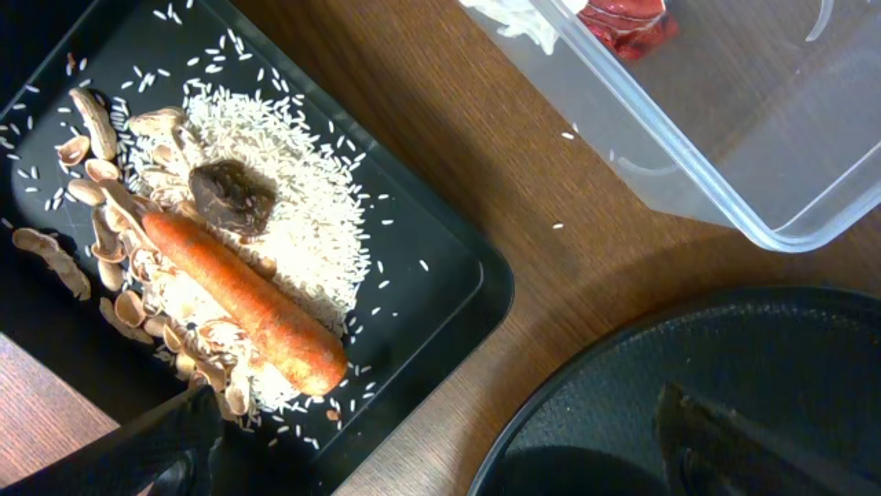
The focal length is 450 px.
fingertips to the shallow black tray at pixel column 768, row 349 under 10 cm? Yes or no?
Answer: no
Given the gripper's current pointing direction, how far ahead of the fingertips is the black rectangular tray at pixel column 445, row 303? No need to be exact.
Answer: 14 cm
What is the projected distance from the fingertips to the carrot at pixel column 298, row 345 along the approach direction? No need to be exact.
Answer: 11 cm
Does the carrot lie on the left-hand or right-hand side of the gripper?
Answer: left
